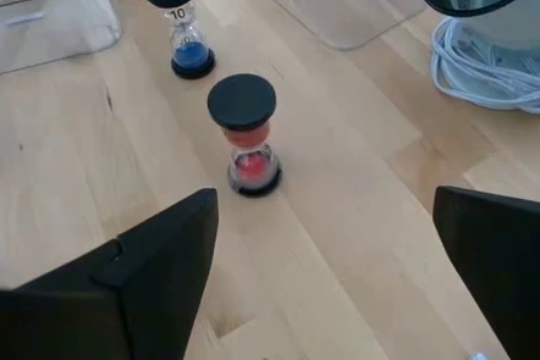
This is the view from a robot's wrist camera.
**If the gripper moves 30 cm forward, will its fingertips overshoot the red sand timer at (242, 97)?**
Yes

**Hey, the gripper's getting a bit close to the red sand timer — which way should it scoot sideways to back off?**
Right

